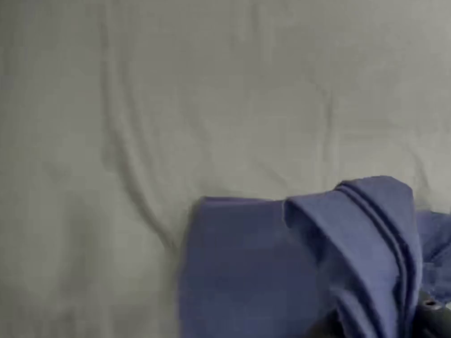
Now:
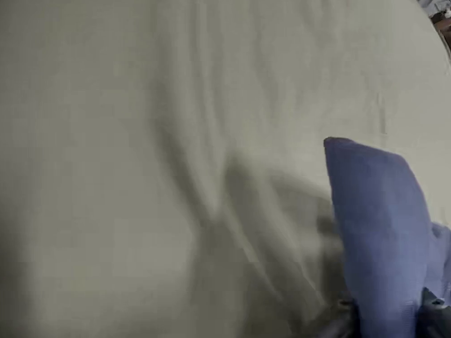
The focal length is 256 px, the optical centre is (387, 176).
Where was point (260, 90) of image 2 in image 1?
[187, 140]
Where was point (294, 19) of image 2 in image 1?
[215, 59]
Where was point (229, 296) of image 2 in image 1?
[181, 286]
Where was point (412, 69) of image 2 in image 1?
[388, 40]
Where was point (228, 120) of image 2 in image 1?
[166, 173]
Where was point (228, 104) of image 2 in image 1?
[164, 162]
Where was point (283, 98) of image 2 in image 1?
[207, 138]
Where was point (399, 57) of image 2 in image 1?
[366, 34]
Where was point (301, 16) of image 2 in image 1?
[223, 51]
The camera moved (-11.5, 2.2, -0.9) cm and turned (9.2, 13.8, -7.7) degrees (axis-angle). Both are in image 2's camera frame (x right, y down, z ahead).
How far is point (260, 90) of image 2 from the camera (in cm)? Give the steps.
Match in image 1: (187, 140)
Lens distortion: too large to triangulate
Depth by eye ≈ 13.3 cm
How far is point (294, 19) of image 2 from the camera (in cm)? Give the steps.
Match in image 1: (215, 59)
Lens distortion: too large to triangulate
Depth by eye ≈ 17.4 cm
